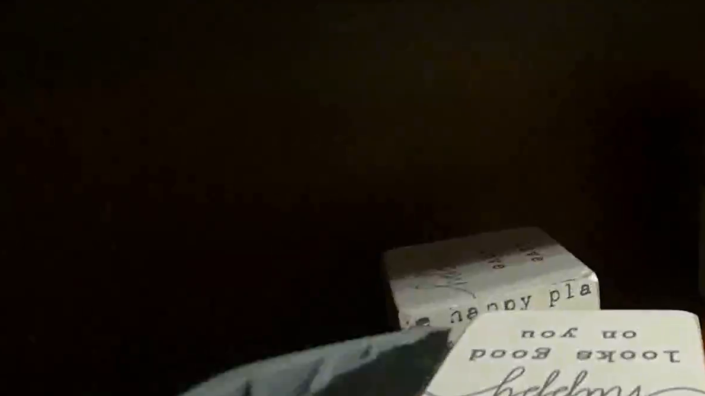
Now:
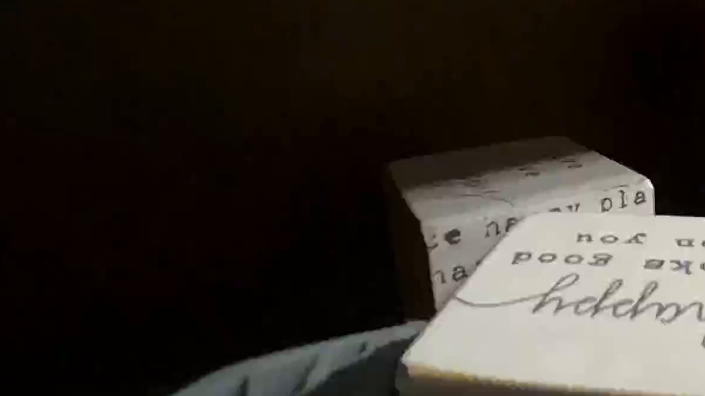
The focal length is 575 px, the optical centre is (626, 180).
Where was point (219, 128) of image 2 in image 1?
[246, 214]
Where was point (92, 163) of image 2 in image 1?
[135, 241]
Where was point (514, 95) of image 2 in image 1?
[506, 183]
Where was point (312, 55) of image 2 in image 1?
[327, 152]
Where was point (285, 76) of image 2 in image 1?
[304, 170]
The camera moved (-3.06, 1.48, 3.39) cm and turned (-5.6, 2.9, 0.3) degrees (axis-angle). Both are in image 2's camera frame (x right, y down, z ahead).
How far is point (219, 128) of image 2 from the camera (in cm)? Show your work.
Same point in image 1: (246, 214)
Lens distortion: too large to triangulate
Estimated depth ≈ 23.8 cm
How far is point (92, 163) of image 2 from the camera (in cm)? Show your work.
Same point in image 1: (135, 241)
Lens distortion: too large to triangulate
Estimated depth ≈ 20.9 cm
